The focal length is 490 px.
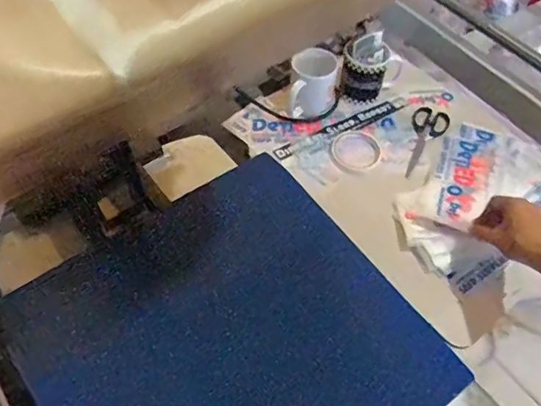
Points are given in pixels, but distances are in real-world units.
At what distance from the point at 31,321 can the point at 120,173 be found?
0.757ft

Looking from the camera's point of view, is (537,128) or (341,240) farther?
(537,128)

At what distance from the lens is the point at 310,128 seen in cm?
86.7

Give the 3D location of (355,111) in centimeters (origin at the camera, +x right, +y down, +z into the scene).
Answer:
(15.5, -16.8, 89.6)

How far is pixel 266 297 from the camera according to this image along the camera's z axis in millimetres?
656

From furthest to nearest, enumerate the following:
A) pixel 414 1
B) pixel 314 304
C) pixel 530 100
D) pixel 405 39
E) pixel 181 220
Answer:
pixel 405 39, pixel 414 1, pixel 530 100, pixel 181 220, pixel 314 304

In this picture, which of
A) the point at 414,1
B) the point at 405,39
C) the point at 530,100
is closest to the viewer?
the point at 530,100

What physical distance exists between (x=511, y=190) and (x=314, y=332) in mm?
396

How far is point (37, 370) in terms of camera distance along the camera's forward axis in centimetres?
63.2

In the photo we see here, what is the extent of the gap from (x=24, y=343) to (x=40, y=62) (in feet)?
2.021

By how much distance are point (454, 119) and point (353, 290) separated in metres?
0.454

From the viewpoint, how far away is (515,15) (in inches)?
61.05

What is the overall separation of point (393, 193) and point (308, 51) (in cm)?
27.9

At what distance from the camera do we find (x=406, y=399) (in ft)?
1.835

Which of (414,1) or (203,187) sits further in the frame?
(414,1)

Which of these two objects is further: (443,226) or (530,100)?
(530,100)

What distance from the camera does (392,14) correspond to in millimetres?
1277

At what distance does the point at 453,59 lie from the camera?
1.189 m

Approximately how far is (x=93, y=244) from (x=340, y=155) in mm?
419

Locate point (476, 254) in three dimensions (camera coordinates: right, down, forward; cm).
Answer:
(30.0, 7.5, 71.1)

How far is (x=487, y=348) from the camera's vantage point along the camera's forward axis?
1385 mm

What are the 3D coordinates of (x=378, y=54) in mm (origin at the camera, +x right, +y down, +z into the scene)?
(195, -267, 880)

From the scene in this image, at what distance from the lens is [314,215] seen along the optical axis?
0.651 meters
